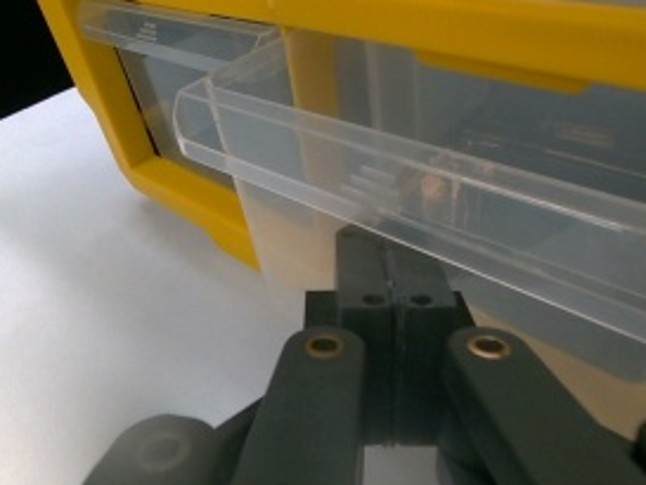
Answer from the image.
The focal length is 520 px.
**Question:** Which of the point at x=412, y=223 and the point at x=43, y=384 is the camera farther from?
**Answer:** the point at x=43, y=384

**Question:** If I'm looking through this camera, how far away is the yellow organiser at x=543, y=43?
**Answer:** 3.7 inches

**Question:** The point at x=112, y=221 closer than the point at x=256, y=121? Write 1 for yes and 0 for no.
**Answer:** 0

